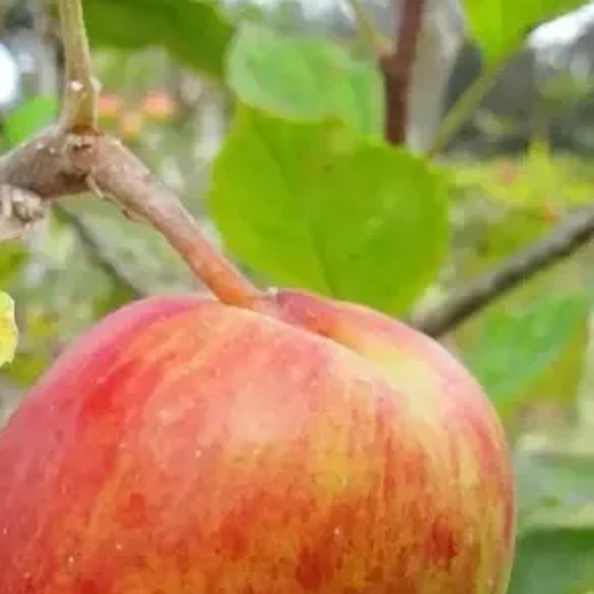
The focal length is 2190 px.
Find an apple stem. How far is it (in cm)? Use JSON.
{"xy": [167, 219], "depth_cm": 26.2}
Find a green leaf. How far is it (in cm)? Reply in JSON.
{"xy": [329, 209], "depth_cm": 32.8}
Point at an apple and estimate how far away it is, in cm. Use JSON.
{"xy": [224, 584], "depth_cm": 25.2}
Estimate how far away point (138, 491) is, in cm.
25.5
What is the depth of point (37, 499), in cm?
26.2
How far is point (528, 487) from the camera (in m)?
0.417
